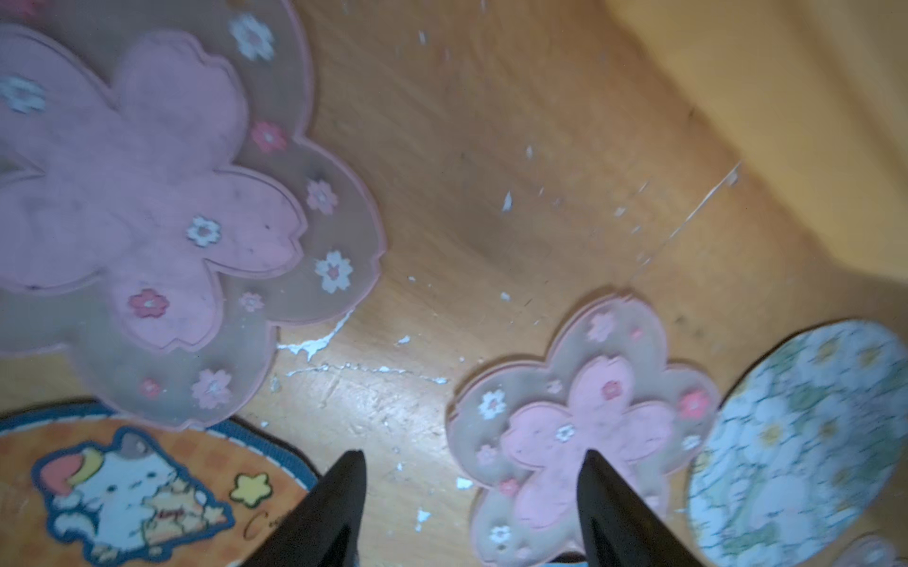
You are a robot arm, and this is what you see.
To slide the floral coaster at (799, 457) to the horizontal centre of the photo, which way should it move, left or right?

left

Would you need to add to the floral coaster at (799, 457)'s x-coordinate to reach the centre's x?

no

